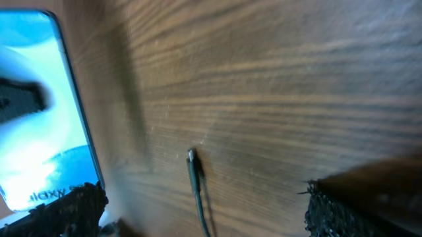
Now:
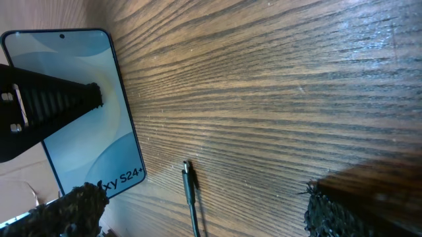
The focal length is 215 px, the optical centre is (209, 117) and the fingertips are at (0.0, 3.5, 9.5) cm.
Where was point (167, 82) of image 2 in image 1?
[170, 68]
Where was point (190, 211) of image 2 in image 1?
[196, 201]
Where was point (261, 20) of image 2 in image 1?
out of view
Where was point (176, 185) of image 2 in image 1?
[181, 175]
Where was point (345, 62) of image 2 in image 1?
[359, 36]
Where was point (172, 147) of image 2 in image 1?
[176, 136]
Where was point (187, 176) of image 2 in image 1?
[192, 165]
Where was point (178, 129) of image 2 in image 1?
[182, 117]
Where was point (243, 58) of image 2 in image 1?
[248, 38]
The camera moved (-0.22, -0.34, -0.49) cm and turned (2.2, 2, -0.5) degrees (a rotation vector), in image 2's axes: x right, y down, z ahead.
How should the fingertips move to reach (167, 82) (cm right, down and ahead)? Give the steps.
Match in image 1: (170, 68)
Lens distortion: small
With the camera's turn undone = (170, 68) rotated by (-2.2, -2, 0.5) degrees = (163, 76)
Shift in y = 76 - 82 = -6 px, too small to triangulate
Depth ≈ 15.6 cm
Right of the camera = (x - centre x) × depth / focal length = (167 - 209) × 15.6 / 215 = -3.0 cm
Down from the camera = (y - centre y) × depth / focal length = (82 - 117) × 15.6 / 215 = -2.5 cm
From the fingertips = (right, down, depth) - fingertips = (-3.0, -2.5, 15.6) - (0.0, 3.5, 9.5) = (-3.0, -6.0, 6.1) cm
Between the fingers? no
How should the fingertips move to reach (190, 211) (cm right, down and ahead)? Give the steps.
Match in image 1: (196, 201)
Lens distortion: small
With the camera's turn undone = (196, 201) rotated by (-2.2, -2, 0.5) degrees = (187, 211)
Shift in x = 187 - 190 = -3 px, too small to triangulate
Depth ≈ 17.1 cm
Right of the camera = (x - centre x) × depth / focal length = (190 - 209) × 17.1 / 215 = -1.5 cm
Down from the camera = (y - centre y) × depth / focal length = (211 - 117) × 17.1 / 215 = 7.5 cm
From the fingertips = (right, down, depth) - fingertips = (-1.5, 7.5, 17.1) - (0.0, 3.5, 9.5) = (-1.5, 4.0, 7.6) cm
Between the fingers? no
